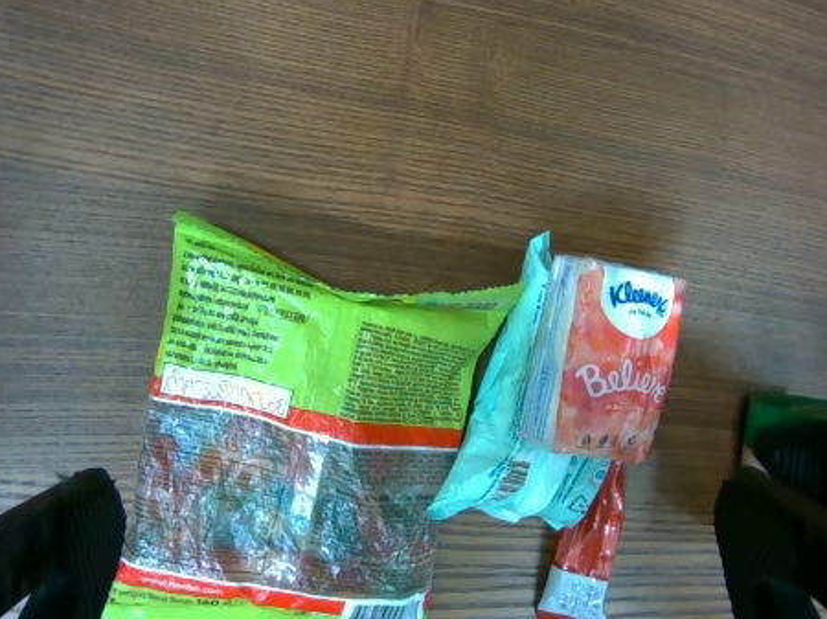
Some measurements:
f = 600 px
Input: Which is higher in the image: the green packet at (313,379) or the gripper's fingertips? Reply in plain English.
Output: The green packet at (313,379) is higher in the image.
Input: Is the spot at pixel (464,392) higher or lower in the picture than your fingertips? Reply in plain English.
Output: In the picture, the spot at pixel (464,392) appears higher than the fingertips.
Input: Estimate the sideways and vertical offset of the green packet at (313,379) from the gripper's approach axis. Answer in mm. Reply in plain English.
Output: The sideways and vertical offset from the gripper's axis to the green packet at (313,379) is 42 mm left and 60 mm down.
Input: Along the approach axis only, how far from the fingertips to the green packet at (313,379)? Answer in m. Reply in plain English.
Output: The forward distance from the fingertips along the approach axis to the green packet at (313,379) is 0.121 m.
